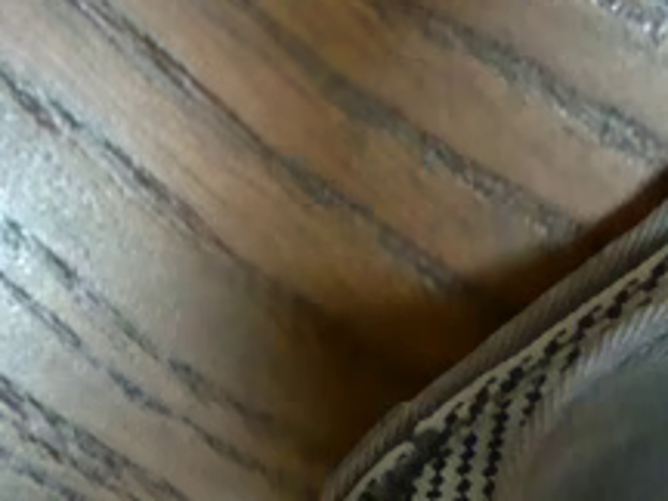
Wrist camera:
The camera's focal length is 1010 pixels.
Q1. How far does the camera sit from the surface at (620, 496) in centimeters?
A1. 8.6

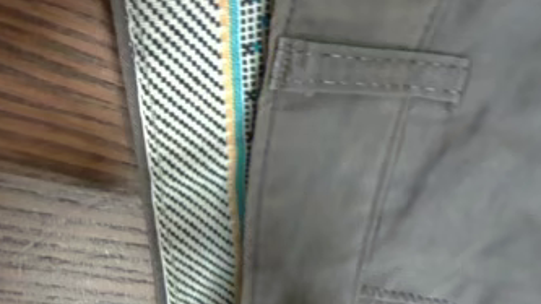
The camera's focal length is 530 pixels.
Q2. How far does the camera sit from the surface at (125, 104) in centimeters?
A2. 11.5

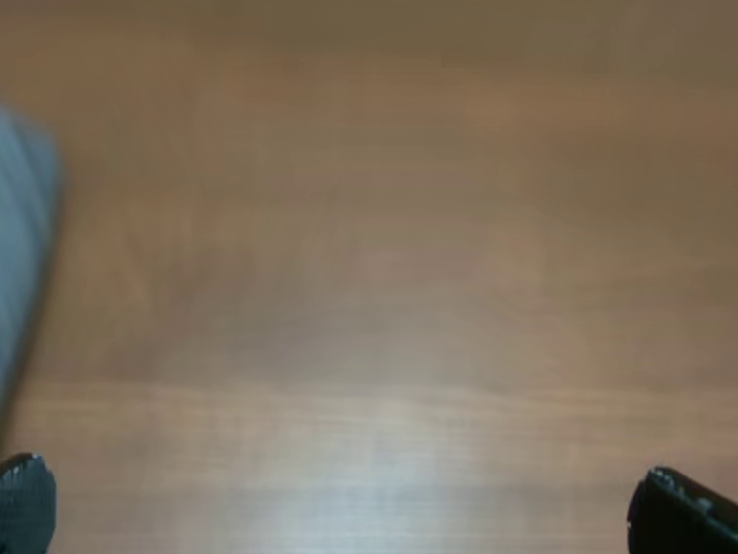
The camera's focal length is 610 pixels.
Q3. How far does the camera sit from the surface at (675, 188) in centimeters?
A3. 61.6

